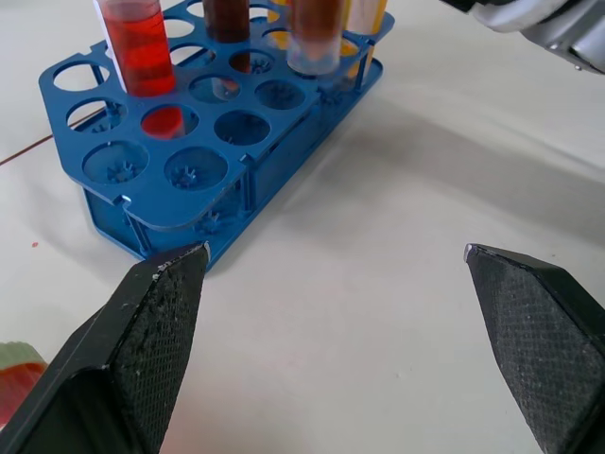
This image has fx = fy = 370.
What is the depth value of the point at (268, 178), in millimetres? 213
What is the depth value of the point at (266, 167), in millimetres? 204
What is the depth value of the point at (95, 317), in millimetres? 65
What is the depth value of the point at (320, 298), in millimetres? 190
